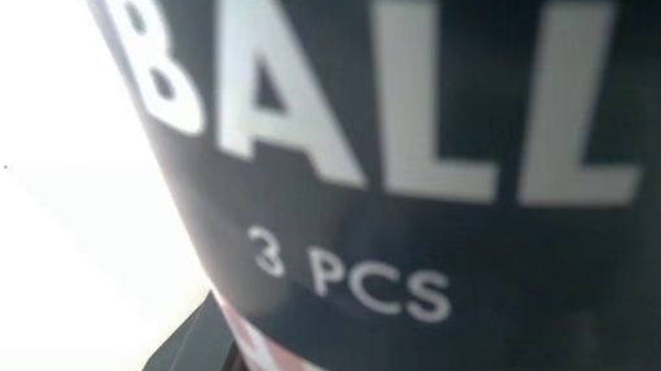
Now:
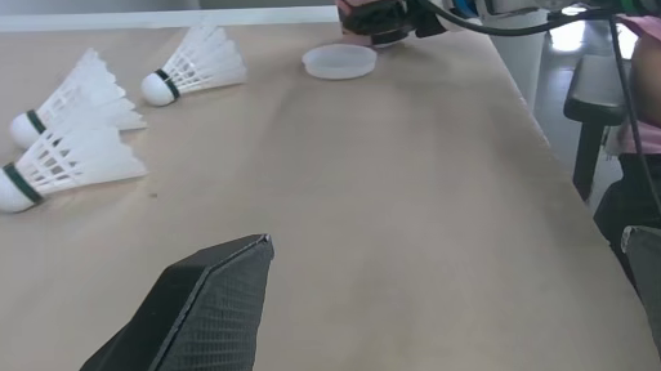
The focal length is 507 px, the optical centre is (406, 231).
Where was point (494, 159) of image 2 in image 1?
out of view
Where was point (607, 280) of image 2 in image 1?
out of view
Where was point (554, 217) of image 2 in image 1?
out of view
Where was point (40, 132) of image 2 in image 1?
out of view
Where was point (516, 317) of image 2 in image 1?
out of view
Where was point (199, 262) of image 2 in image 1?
on the gripper
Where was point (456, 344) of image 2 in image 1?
out of view
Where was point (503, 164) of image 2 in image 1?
out of view
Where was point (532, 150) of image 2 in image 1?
out of view
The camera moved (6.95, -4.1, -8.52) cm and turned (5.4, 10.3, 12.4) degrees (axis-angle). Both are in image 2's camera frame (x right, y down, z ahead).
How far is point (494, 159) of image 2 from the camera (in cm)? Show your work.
Same point in image 1: out of view, so can't triangulate
Depth by eye ≈ 33.2 cm
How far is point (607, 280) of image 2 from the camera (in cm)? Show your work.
Same point in image 1: out of view, so can't triangulate
Depth by eye ≈ 23.4 cm
